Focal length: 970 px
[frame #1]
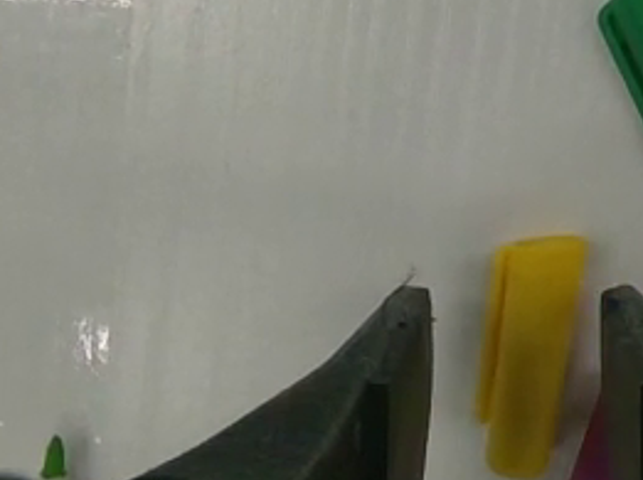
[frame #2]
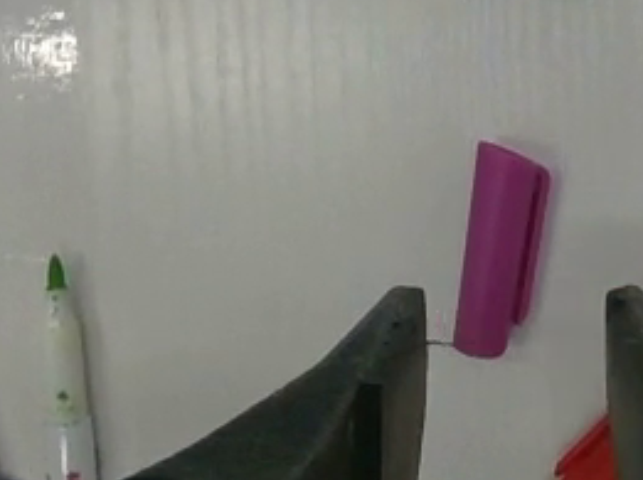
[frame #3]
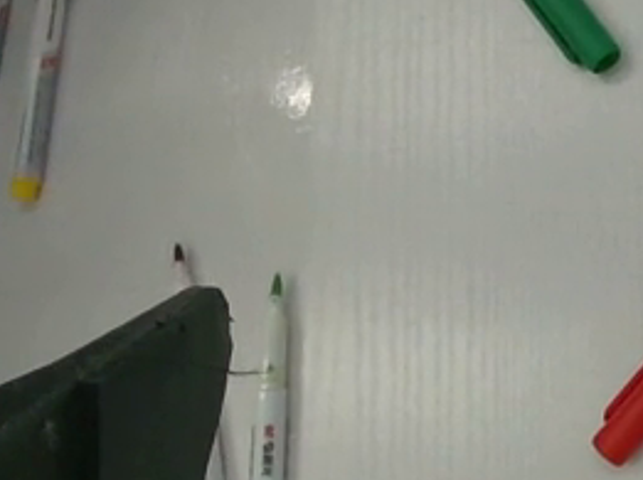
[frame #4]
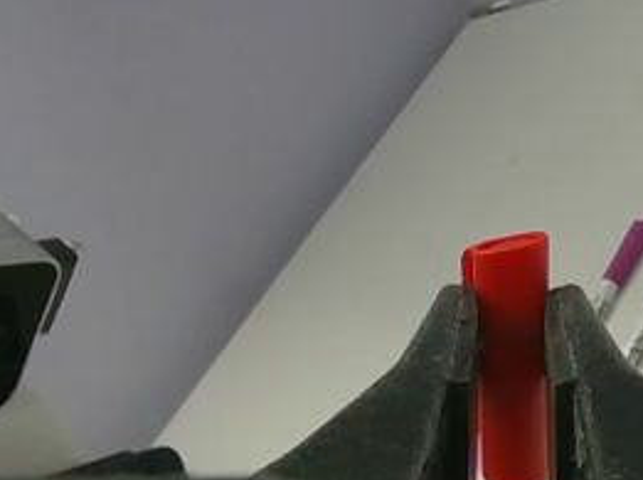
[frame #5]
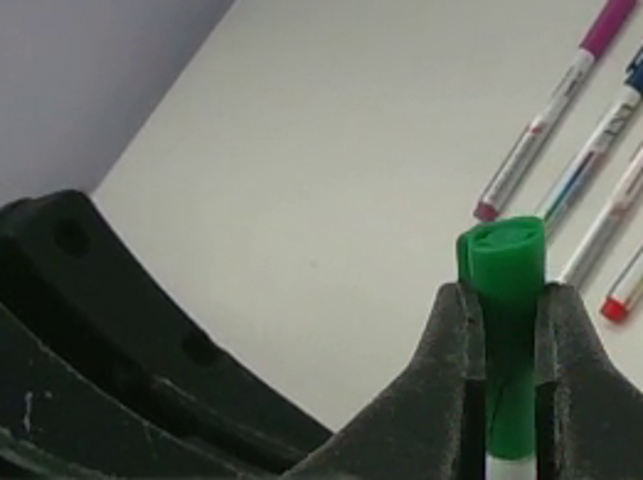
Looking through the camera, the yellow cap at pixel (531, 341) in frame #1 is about 156 mm away.
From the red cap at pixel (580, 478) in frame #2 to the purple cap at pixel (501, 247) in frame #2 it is 49 mm.
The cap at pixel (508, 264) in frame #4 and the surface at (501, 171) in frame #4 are 563 mm apart.
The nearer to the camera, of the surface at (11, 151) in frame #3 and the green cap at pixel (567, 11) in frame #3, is the green cap at pixel (567, 11) in frame #3.
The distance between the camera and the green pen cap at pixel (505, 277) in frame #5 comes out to 135 mm.
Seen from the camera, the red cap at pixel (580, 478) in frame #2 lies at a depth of 187 mm.
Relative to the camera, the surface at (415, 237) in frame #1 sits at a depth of 162 mm.
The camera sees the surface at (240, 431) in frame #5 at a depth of 190 mm.
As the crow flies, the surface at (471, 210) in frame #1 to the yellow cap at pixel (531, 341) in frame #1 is 24 mm.
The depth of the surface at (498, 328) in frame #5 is 127 mm.
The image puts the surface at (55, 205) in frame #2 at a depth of 220 mm.
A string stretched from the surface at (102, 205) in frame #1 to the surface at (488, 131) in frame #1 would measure 66 mm.
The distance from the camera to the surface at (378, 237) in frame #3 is 303 mm.
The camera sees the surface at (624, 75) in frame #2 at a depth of 176 mm.
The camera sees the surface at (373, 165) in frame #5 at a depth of 552 mm.
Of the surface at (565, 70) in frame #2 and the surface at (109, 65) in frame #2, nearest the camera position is the surface at (565, 70) in frame #2.
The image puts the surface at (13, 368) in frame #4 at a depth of 225 mm.
